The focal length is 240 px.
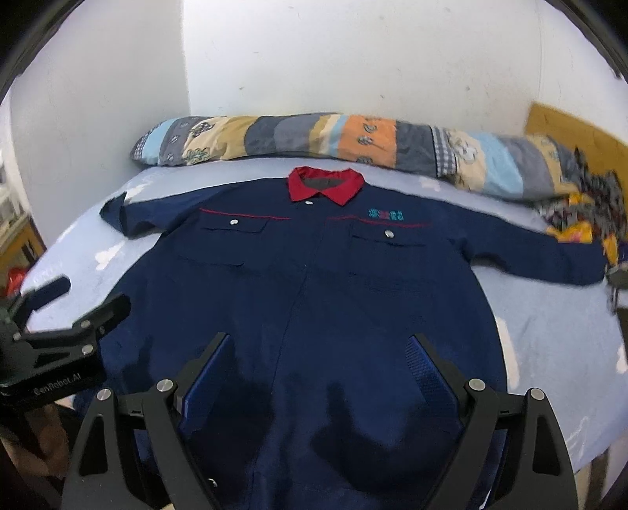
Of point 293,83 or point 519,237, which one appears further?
point 293,83

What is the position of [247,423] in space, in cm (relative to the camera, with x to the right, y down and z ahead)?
(-6.5, 14.3, 18.4)

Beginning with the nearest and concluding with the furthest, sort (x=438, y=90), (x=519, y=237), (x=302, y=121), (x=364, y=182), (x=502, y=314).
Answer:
(x=502, y=314)
(x=519, y=237)
(x=364, y=182)
(x=302, y=121)
(x=438, y=90)

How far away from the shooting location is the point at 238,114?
1054mm

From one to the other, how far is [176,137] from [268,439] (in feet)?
3.210

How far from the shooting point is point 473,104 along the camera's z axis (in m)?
0.796

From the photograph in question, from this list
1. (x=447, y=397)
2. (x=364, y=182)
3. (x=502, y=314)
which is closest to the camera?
(x=447, y=397)

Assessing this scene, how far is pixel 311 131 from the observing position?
633 millimetres

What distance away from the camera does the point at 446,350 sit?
0.749ft

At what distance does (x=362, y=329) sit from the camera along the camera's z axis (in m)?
0.255

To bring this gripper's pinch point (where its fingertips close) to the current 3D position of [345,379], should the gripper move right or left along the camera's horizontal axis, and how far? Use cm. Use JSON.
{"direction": "right", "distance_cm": 2.5}

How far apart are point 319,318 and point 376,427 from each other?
0.445 ft

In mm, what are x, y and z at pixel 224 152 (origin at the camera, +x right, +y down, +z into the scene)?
(-322, -400, 716)

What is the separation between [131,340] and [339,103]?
3.939ft

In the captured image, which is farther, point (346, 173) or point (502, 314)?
point (346, 173)

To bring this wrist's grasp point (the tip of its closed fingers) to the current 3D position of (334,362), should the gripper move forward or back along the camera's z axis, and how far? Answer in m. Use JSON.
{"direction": "forward", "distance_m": 0.100}

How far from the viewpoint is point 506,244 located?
13.97 inches

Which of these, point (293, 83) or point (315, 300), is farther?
point (293, 83)

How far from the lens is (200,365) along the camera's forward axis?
8.1cm

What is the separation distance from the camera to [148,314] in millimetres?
268

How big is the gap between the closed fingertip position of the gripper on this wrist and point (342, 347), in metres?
0.122

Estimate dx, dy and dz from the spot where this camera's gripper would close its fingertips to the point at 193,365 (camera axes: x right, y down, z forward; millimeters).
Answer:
(-50, 2, -49)

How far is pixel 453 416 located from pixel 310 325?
20.9cm

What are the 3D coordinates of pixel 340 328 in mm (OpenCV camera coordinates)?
(24, 65, 257)

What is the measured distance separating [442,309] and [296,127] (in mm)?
645

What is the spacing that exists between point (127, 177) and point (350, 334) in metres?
1.103

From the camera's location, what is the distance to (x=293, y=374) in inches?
8.70
